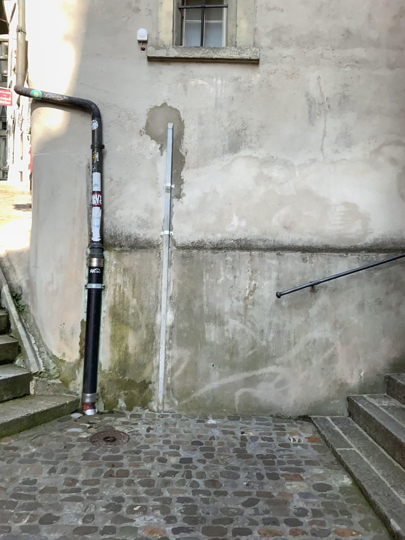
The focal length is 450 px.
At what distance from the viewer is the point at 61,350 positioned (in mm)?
3605

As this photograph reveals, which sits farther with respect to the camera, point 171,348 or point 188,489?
point 171,348

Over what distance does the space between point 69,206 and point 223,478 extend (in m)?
2.37

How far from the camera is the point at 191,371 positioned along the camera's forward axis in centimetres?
354

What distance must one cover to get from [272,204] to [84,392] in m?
2.11

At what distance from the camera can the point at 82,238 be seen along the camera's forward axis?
3.63m

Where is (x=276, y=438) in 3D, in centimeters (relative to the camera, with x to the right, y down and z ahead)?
(50, 116, 306)

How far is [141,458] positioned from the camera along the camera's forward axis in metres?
2.73

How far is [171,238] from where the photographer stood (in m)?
3.64

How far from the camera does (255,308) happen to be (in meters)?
3.59

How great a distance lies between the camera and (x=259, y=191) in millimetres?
3695

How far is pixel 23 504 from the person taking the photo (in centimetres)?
224

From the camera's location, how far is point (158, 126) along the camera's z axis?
12.2 feet

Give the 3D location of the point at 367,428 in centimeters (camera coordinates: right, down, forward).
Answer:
(112, 109, 307)

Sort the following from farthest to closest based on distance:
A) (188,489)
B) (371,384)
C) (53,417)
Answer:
(371,384)
(53,417)
(188,489)

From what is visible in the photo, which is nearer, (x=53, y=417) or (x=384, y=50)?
(x=53, y=417)

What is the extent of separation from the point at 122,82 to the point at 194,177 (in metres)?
0.99

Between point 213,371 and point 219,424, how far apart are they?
429mm

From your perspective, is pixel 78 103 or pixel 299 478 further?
pixel 78 103

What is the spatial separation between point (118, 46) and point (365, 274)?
8.97ft

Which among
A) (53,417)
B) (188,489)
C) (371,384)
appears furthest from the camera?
(371,384)

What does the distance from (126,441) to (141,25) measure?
10.5 feet

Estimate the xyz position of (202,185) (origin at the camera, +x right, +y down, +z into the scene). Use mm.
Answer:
(-7, -679, 3695)
